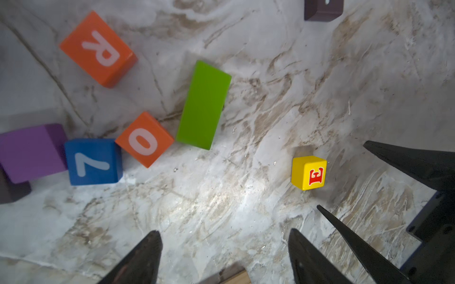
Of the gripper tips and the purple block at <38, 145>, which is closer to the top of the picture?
The purple block at <38, 145> is nearer the top of the picture than the gripper tips.

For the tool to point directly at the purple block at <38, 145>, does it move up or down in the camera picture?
Direction: up.

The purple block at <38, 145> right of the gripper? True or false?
false

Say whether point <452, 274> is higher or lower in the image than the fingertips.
Point <452, 274> is lower in the image.

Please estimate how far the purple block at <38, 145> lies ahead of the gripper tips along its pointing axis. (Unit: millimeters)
About 29 millimeters.

